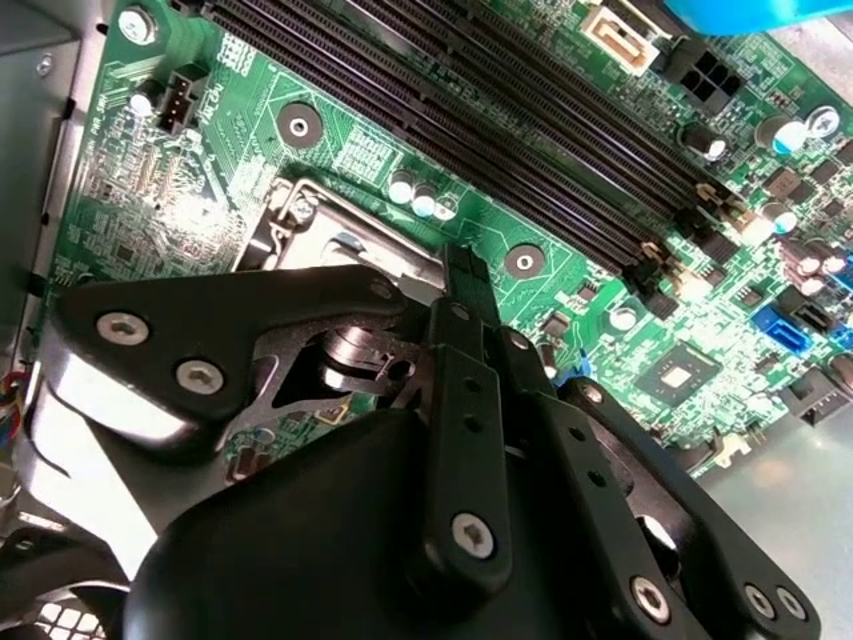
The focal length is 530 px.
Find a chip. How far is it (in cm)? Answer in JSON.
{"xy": [680, 374], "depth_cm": 18.2}
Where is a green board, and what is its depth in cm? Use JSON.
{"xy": [164, 206], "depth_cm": 15.3}
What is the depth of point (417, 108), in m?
0.130
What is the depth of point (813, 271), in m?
0.146
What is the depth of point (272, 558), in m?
0.057
